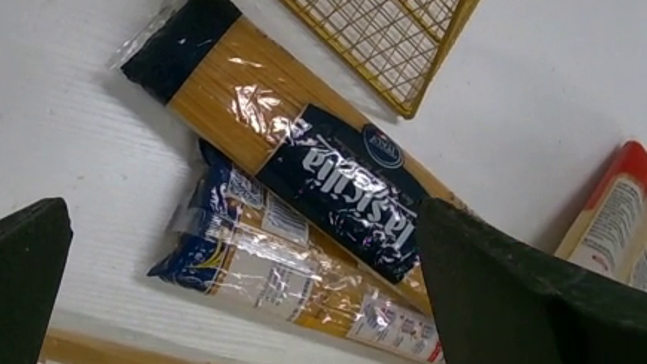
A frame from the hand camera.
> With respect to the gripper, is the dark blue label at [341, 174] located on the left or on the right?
right
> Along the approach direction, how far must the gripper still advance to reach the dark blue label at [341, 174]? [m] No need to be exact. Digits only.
0.11
